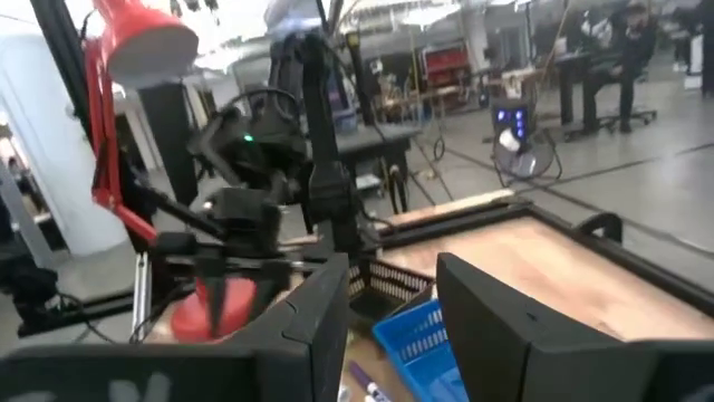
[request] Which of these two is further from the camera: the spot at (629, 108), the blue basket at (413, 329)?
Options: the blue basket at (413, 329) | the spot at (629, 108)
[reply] the spot at (629, 108)
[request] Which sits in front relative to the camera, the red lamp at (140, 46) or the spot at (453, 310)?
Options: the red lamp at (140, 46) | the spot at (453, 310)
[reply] the spot at (453, 310)
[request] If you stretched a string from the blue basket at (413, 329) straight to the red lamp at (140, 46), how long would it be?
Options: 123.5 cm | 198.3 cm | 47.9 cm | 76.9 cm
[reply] 47.9 cm
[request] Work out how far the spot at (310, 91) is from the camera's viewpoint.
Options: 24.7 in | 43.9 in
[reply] 24.7 in
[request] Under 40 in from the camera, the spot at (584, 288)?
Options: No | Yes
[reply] Yes
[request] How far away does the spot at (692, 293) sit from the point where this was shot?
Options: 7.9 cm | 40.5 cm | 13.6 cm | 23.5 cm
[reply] 40.5 cm
